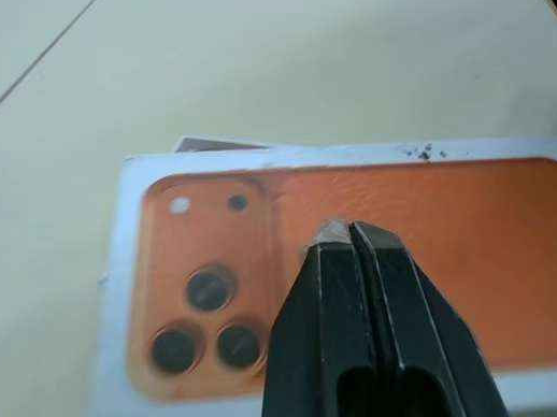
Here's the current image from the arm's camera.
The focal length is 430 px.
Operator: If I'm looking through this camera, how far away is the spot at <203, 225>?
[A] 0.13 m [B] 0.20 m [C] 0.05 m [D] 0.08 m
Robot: [A] 0.13 m
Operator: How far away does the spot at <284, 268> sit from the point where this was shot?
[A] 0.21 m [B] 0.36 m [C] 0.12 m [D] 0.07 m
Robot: [C] 0.12 m
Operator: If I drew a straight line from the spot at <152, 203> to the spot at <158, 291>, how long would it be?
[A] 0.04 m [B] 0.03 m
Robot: [B] 0.03 m
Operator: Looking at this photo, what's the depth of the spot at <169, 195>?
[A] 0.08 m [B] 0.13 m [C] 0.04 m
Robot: [B] 0.13 m
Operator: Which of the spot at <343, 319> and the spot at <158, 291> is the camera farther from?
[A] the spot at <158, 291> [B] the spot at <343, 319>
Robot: [A] the spot at <158, 291>
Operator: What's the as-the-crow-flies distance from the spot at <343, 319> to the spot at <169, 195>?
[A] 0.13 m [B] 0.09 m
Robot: [B] 0.09 m
